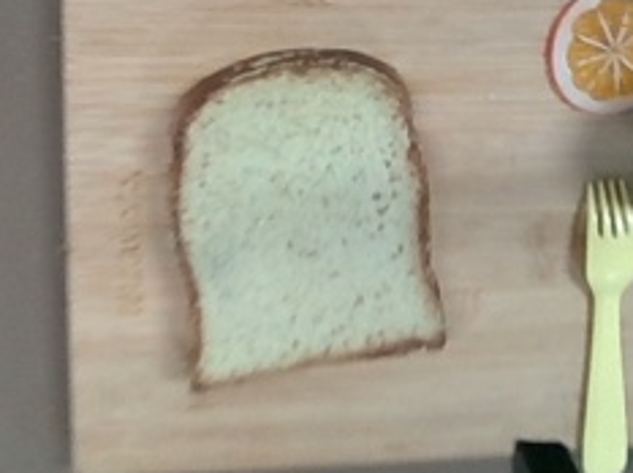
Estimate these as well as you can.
[request] Depth reading at the cutting board? No need to be exact. Tell me briefly.
[reply] About 464 millimetres from the camera.
[request] For a two-finger grasp, how wide is the bread? No need to be exact. Tell me briefly.
[reply] Somewhere near 110 millimetres.
[request] In this picture, how far from the camera is the bread? No need to be exact. Tell me briefly.
[reply] Depth: 448 millimetres.
